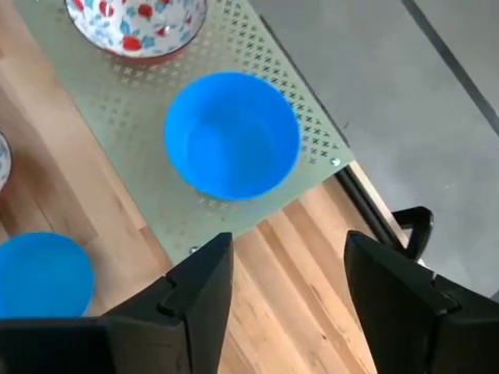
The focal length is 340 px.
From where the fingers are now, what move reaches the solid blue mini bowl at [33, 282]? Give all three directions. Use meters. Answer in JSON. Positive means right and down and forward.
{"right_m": -0.279, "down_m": 0.188, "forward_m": 0.233}

